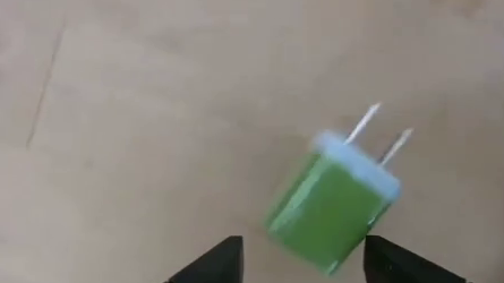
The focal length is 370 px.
**Is the gripper lined up with the green plug adapter at pixel x=332, y=204 to within 36 millimetres?
Options: No | Yes**
Yes

